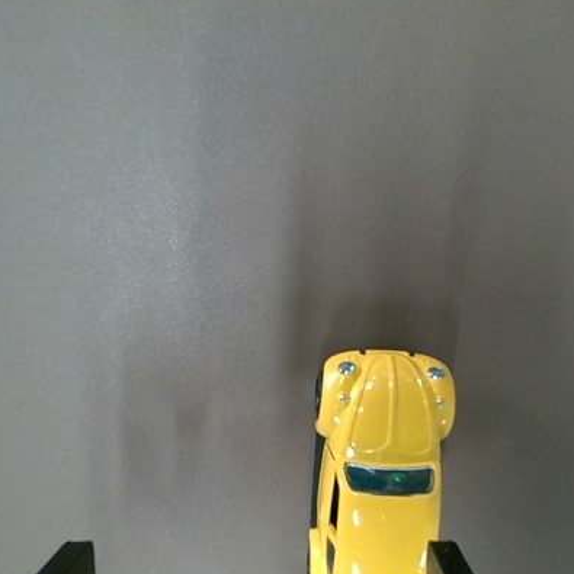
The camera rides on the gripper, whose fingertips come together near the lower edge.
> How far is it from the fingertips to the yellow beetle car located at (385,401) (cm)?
I estimate 6.1 centimeters.
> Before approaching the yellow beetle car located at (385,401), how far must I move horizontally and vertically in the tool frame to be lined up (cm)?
It's 3.9 centimeters right and 4.0 centimeters up.
